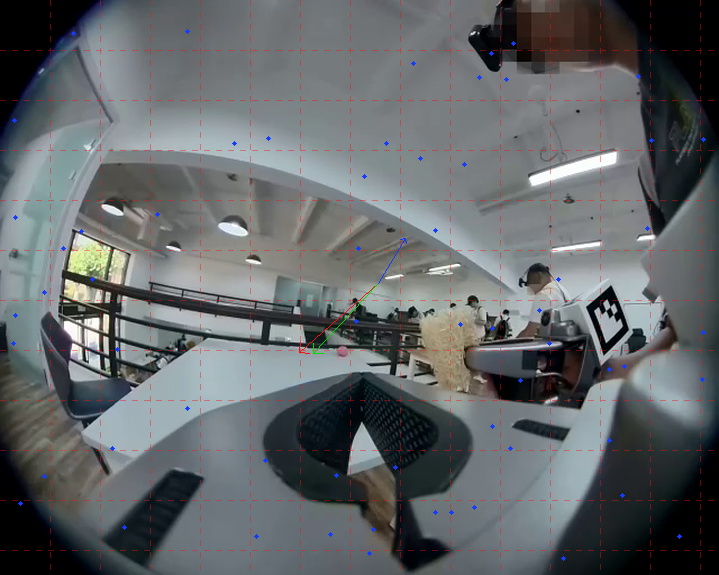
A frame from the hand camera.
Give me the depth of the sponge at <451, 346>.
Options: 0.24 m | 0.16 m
0.16 m
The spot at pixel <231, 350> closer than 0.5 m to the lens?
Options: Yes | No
No
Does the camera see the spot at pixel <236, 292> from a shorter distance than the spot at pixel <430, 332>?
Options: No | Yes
No
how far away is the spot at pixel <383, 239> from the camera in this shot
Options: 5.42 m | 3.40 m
5.42 m
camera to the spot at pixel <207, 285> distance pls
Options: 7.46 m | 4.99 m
4.99 m
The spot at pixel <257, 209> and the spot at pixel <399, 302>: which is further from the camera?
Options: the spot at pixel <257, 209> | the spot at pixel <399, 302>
the spot at pixel <399, 302>
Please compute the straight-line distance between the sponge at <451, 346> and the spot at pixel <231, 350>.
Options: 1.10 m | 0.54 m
1.10 m
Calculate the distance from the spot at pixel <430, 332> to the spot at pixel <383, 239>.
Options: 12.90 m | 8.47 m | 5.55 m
5.55 m
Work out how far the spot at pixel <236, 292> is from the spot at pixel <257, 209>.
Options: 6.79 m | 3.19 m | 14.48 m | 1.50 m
3.19 m
